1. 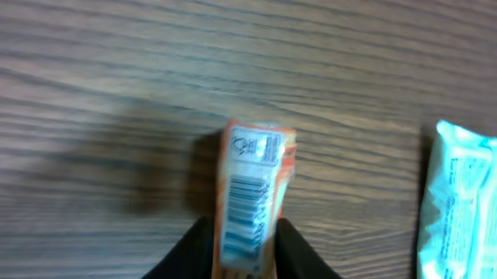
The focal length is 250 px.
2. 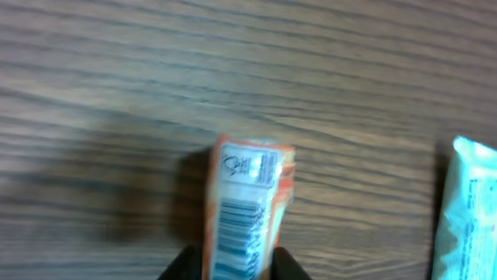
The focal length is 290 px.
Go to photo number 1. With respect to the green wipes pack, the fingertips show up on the left side of the frame.
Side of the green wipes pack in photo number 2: right.
